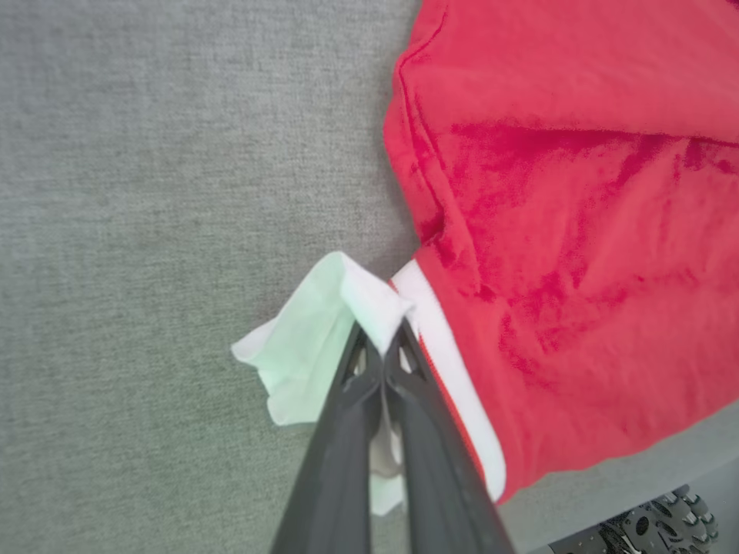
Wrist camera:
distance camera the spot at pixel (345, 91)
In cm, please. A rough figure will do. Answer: 13 centimeters.
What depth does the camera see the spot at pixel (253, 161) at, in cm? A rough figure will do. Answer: 12 centimeters.
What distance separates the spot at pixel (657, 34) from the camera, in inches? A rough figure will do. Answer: 6 inches.
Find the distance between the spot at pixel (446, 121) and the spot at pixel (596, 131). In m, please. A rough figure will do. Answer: 0.07 meters.
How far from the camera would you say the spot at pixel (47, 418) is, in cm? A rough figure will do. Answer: 12 centimeters.
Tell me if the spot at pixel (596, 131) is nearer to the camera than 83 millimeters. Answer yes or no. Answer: No.
